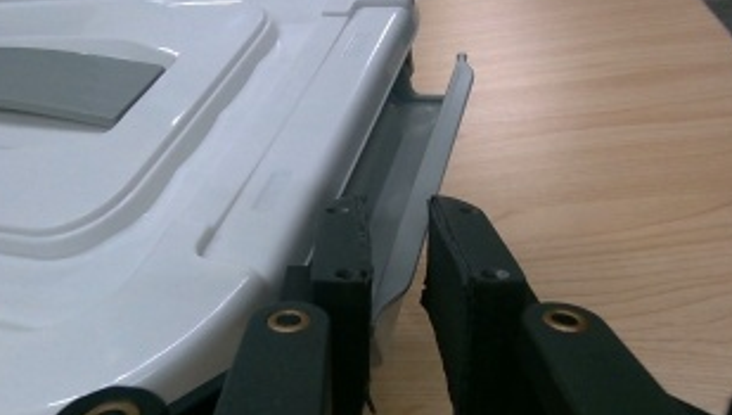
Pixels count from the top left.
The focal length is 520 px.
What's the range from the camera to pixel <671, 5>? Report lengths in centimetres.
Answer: About 35.2 centimetres.
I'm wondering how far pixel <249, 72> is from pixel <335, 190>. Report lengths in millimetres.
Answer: About 80 millimetres.
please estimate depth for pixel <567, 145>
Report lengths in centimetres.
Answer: About 28.0 centimetres.
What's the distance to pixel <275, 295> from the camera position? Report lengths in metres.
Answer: About 0.092 metres.
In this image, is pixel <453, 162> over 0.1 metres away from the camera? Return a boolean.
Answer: True
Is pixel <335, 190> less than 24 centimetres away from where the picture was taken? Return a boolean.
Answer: True
